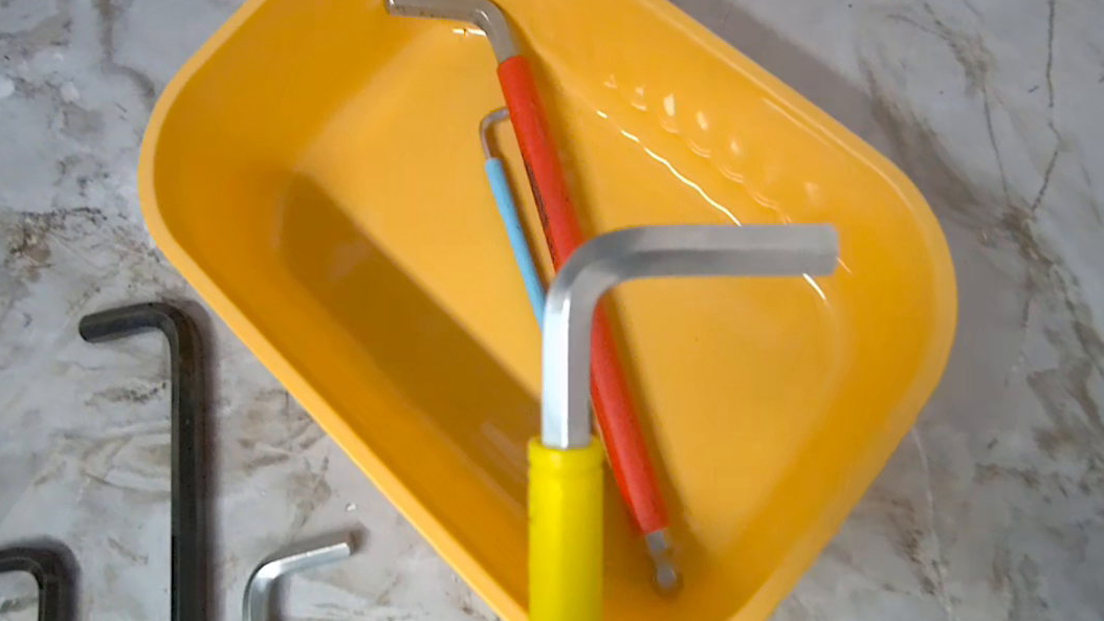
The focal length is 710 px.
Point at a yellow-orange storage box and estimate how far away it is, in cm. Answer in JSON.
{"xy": [276, 12], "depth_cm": 24.9}
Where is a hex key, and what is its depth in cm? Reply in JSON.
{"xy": [566, 544], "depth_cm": 8.6}
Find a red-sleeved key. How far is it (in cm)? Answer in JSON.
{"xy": [561, 205], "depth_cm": 26.7}
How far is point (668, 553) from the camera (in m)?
0.235
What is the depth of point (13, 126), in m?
0.320
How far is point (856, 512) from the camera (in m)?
0.244
